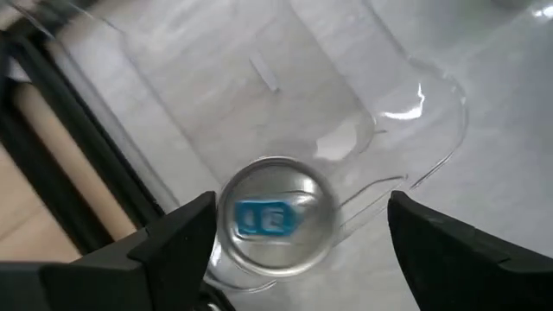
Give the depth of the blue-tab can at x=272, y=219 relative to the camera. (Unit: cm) 24.6
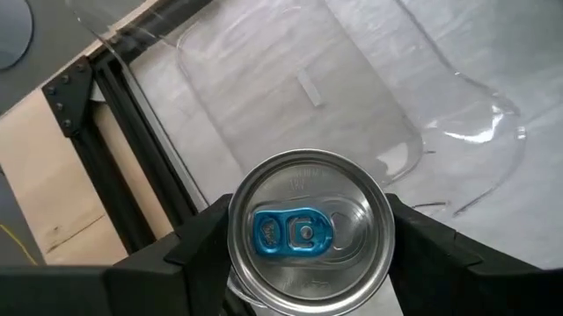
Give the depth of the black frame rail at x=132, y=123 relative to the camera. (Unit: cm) 27.6
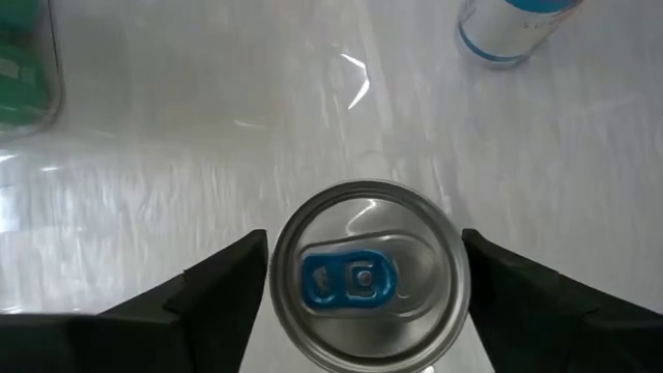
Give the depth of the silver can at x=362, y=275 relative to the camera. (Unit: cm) 9.0
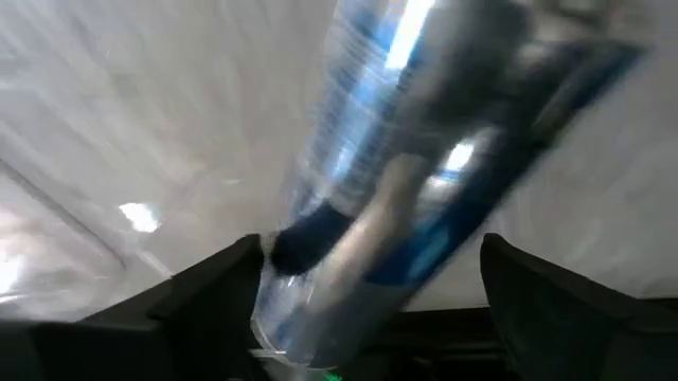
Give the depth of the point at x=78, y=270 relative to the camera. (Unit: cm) 21.3
